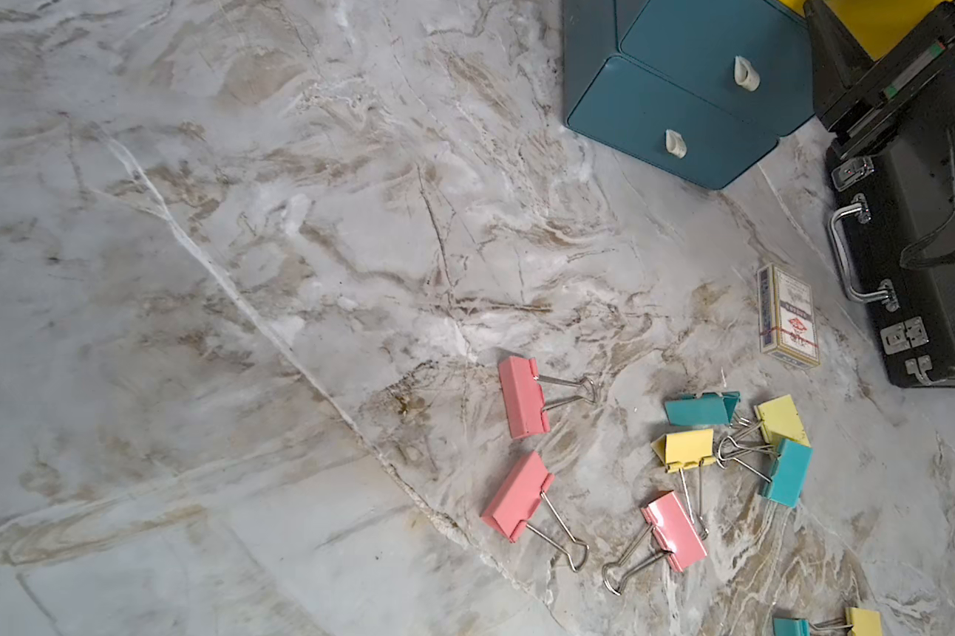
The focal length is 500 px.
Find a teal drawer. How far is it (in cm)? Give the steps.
Pixel: (631, 105)
Edges: (654, 164), (691, 94)
Span in pixels = sqrt((691 - 654)^2 + (164 - 94)^2) = 79 px
Real span ≈ 6.5 cm
Distance = focal length * real span / span in pixels = 500 * 6.5 / 79 = 41.1 cm
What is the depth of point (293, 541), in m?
0.27
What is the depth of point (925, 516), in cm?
53.1
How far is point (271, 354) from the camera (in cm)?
28.4
